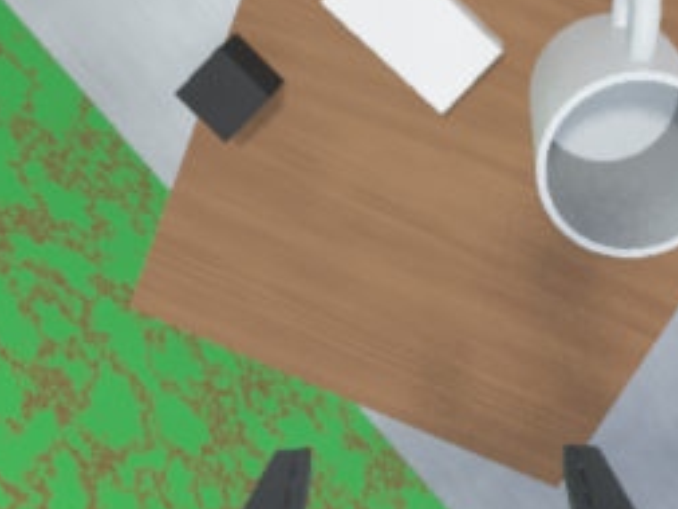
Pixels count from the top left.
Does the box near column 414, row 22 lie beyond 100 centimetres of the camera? No
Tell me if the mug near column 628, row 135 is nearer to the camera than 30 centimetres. No
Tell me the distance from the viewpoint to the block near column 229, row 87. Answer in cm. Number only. 44.2
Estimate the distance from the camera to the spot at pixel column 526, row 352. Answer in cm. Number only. 51.1
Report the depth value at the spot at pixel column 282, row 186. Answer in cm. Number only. 49.3
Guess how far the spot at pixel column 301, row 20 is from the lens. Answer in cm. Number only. 45.6
